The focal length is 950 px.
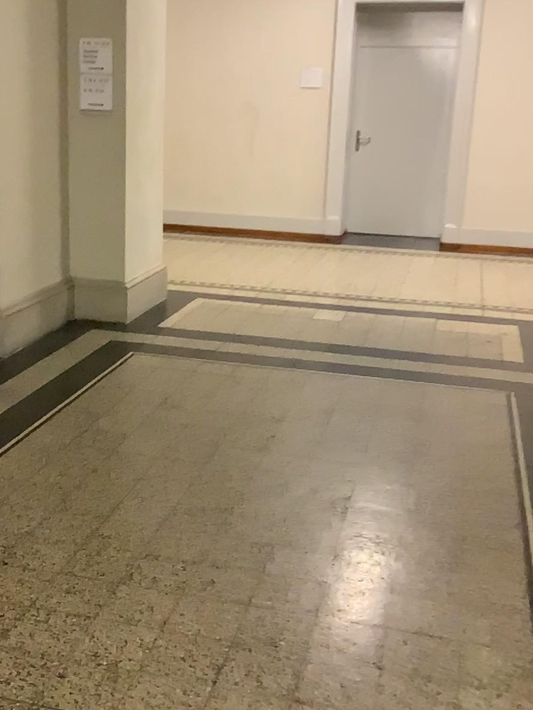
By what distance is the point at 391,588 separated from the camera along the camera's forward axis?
2.97 metres

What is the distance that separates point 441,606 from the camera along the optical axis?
9.45 feet

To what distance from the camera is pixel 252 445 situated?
4047mm

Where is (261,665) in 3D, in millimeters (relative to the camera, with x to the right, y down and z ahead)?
(-15, 813, 2549)

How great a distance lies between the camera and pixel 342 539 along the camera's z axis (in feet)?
10.7

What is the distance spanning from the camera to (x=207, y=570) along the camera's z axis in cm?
302

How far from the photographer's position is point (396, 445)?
4.12 meters

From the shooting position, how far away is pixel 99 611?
2.75 meters

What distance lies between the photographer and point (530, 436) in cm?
428

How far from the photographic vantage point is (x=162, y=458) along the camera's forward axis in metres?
3.86
